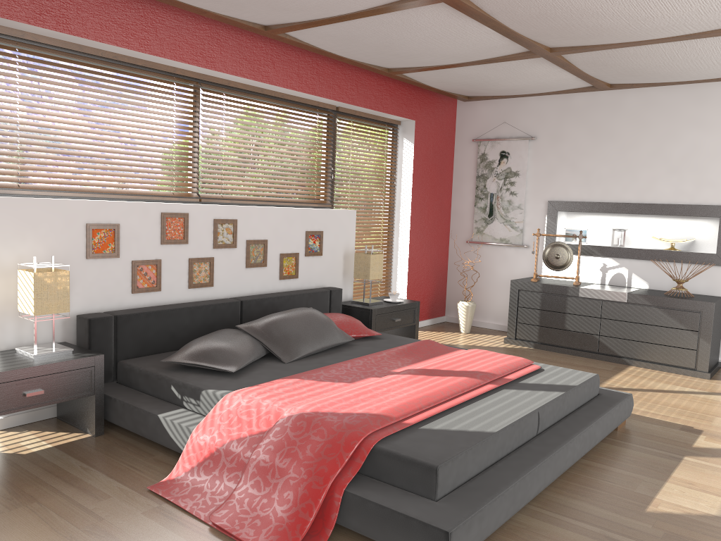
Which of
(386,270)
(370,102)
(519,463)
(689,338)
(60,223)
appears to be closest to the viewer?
(519,463)

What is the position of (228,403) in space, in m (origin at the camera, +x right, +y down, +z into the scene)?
(-0.61, 0.61, 2.86)

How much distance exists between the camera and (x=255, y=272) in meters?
4.54

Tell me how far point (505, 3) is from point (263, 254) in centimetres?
233

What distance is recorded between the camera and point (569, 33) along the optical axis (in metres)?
3.83

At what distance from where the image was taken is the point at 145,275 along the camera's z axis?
12.6ft

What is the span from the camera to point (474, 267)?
6.74 m

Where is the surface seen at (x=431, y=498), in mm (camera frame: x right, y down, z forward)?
(255, 822, 2253)

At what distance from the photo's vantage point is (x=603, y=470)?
3043mm

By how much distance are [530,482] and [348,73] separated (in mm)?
3840

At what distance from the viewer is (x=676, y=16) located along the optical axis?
3.40 m

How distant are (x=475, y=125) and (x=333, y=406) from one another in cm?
466

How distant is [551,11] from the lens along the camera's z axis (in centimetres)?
344

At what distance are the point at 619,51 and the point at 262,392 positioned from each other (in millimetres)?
3324

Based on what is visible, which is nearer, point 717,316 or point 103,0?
point 103,0

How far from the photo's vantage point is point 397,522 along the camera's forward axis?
2.14 metres

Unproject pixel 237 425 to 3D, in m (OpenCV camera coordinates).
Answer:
(-0.54, 0.68, 2.72)

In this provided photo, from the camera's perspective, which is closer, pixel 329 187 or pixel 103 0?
pixel 103 0

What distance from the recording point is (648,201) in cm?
562

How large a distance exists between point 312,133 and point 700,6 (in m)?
3.00

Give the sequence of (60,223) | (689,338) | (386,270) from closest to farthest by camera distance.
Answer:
(60,223) → (689,338) → (386,270)

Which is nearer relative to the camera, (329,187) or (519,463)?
(519,463)

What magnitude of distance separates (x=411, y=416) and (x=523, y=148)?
430 centimetres
